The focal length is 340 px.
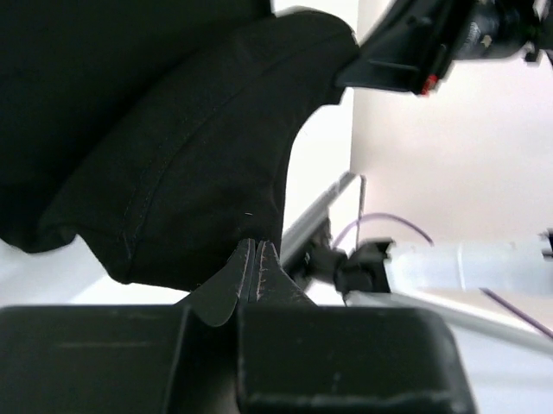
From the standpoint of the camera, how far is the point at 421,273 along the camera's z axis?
1.554 ft

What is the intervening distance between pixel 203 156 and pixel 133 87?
81mm

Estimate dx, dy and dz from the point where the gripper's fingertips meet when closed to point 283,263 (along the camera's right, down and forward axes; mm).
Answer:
(27, 65, 374)

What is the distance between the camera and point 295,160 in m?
0.494

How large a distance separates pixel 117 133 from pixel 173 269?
8.6cm

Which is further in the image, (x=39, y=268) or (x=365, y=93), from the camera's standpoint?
(x=365, y=93)

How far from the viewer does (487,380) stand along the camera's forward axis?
2.580 feet

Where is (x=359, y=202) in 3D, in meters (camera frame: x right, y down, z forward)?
(0.219, -0.020, 0.834)

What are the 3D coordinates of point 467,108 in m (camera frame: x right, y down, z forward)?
(0.376, -0.194, 0.639)

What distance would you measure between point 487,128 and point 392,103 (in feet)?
0.602

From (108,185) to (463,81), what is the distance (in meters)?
0.670

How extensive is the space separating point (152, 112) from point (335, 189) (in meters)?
0.520

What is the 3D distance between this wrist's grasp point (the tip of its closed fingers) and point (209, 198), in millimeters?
61

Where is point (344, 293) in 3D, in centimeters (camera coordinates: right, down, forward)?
(11.7, 13.2, 53.5)

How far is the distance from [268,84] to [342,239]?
0.577m

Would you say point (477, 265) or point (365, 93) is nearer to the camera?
point (477, 265)

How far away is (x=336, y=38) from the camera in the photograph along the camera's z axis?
0.293m

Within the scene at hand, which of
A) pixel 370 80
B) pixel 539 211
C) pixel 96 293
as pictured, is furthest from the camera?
pixel 539 211

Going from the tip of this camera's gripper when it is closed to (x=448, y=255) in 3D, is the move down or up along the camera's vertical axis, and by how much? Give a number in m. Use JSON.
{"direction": "down", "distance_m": 0.045}

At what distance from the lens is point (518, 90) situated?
59.0cm

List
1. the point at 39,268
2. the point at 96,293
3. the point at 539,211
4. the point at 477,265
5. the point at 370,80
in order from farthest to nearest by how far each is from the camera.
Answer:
the point at 539,211 → the point at 477,265 → the point at 370,80 → the point at 96,293 → the point at 39,268

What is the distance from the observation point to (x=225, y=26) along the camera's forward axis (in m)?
0.298

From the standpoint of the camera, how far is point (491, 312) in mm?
753

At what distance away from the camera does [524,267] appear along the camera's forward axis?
40.4 cm

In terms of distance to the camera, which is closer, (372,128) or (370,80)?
(370,80)

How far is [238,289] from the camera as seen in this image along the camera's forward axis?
0.091 m

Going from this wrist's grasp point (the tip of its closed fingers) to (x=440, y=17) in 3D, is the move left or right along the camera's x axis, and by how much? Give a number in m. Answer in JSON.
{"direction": "right", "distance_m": 0.151}
